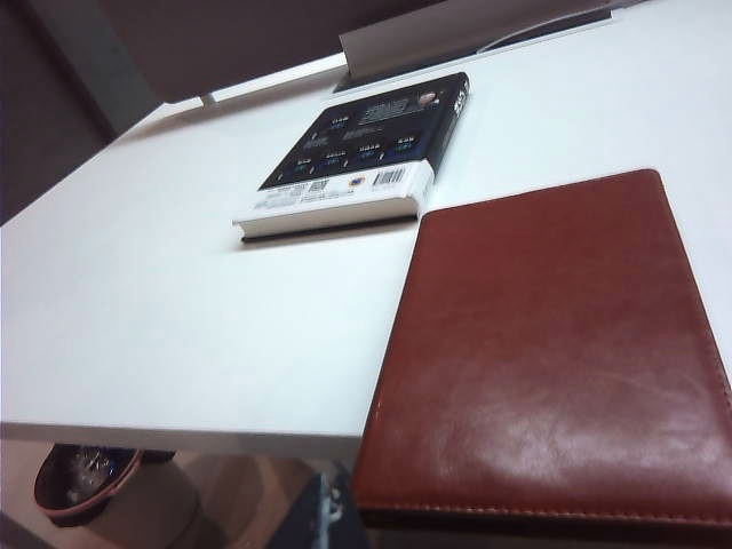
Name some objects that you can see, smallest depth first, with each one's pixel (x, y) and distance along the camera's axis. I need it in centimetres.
1. brown leather notebook: [553, 352]; 23.3 cm
2. black and white book: [376, 157]; 46.2 cm
3. trash can: [73, 484]; 102.7 cm

